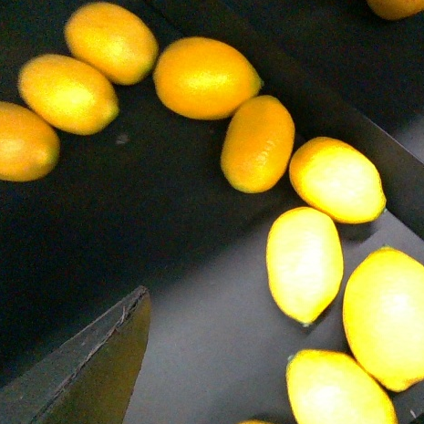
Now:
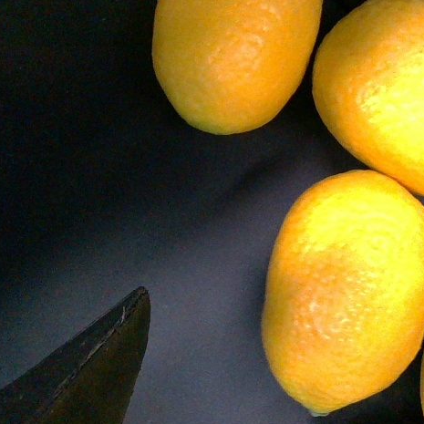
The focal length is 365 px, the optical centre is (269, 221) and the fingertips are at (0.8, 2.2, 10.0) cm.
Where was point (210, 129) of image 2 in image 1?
[243, 190]
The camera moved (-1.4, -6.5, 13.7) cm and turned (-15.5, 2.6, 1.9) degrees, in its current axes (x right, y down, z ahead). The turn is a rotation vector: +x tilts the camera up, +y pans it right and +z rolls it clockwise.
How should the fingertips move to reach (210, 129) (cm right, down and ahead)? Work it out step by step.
In image 1: (243, 190)
Lens distortion: small
Without the rotation = (243, 190) rotated by (15.5, -2.6, -1.9) degrees = (221, 86)
Disparity in y = 86 - 129 = -43 px
Pixels from centre = 86 - 221 = -135 px
Depth = (focal length * move down - pixels from centre * move ahead) / disparity = (365 * (-6.5) - (-135) * 13.7) / (-43) = (-2372.5 - (-1849.5)) / (-43) = -523 / (-43) = 12.2 cm
Right of the camera = (x - centre x) * depth / focal length = (210 - 269) * 12.2 / 365 = -2.0 cm
Down from the camera = (y - centre y) * depth / focal length = (129 - 221) * 12.2 / 365 = -3.1 cm
Offset = (right, down, depth) - fingertips = (-2.0, -3.1, 12.2) - (0.8, 2.2, 10.0) = (-2.8, -5.3, 2.2) cm
Is that point where the fingertips would close? no
